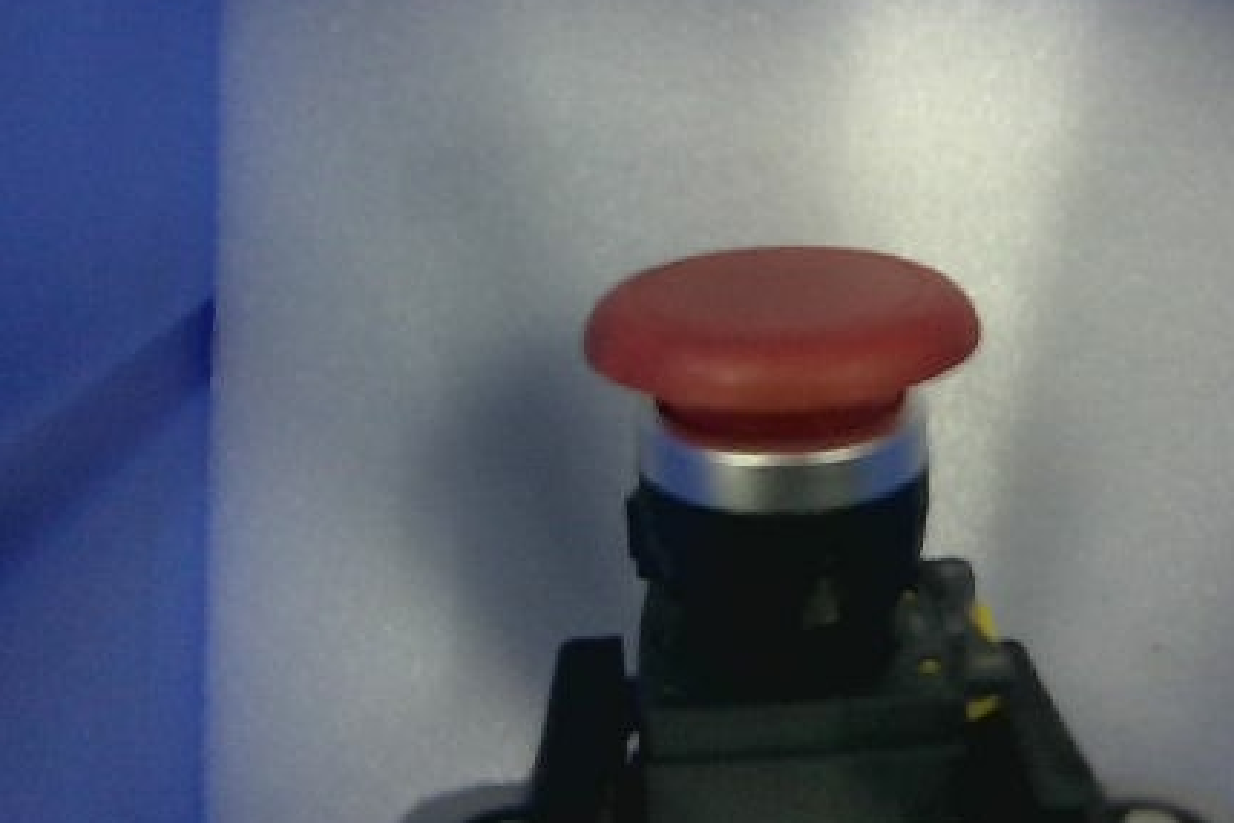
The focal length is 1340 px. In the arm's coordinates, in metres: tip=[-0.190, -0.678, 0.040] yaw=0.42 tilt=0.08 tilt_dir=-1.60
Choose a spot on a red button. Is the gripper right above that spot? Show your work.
Red button: at (760, 346)
Where the gripper would land: (791, 720)
Error right in the picture ≈ -0.004 m
Error up in the picture ≈ 0.051 m
Picture right, in the arm's axes = (cos(yaw), sin(yaw)) = (cos(0.42), sin(0.42)) = (0.913, 0.408)
Picture up, in the arm's axes = (-sin(yaw), cos(yaw)) = (-0.408, 0.913)
Move = error right * picture right + error up * picture up = -0.004 * (0.913, 0.408) + 0.051 * (-0.408, 0.913) = (-0.024, 0.045) m
Goal = tip + move = (-0.190, -0.678) + (-0.024, 0.045) = (-0.214, -0.633) m
Length of the move = sqrt((-0.024)^2 + 0.045^2) = 0.051 m
Lined up (within 0.02 m)? 0.051 >= 0.02, so no
